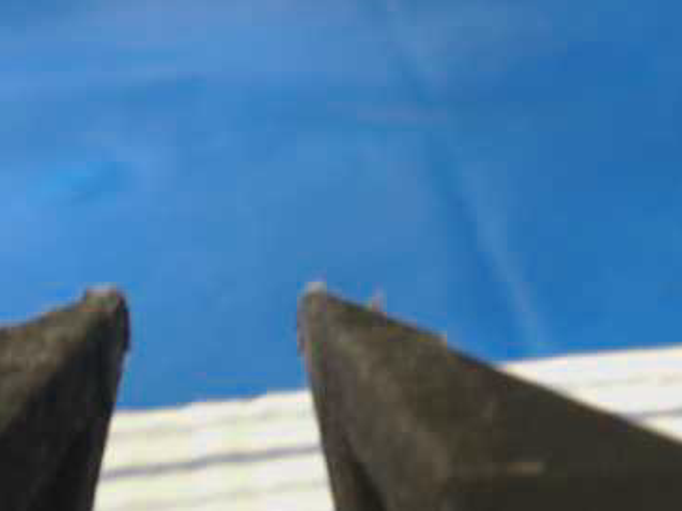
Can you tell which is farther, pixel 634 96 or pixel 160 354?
pixel 634 96

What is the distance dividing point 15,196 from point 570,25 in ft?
0.878

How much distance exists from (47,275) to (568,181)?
0.216 m

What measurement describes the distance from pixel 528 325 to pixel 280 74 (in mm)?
165

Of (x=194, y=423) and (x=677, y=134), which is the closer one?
(x=194, y=423)

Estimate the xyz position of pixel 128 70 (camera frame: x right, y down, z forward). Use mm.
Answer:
(-95, -83, 541)

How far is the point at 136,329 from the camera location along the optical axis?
1.474 ft

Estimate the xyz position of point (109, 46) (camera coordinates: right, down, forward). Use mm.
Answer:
(-105, -96, 550)

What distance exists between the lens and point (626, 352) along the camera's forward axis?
458mm

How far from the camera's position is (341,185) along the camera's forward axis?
50.4 cm

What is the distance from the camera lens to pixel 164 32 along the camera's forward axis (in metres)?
0.558

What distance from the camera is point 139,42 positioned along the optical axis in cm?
55.3

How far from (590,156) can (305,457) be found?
19.3 centimetres

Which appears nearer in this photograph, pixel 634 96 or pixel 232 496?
pixel 232 496

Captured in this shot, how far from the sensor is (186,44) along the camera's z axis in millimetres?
554

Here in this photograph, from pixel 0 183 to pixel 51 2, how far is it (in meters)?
0.117

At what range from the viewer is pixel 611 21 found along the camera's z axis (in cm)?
58.3

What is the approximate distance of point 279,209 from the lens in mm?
493

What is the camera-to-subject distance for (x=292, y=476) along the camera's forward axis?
1.352ft

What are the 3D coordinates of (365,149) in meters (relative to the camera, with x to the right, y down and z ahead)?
(0.010, -0.045, 0.519)

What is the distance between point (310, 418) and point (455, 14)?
0.236 meters
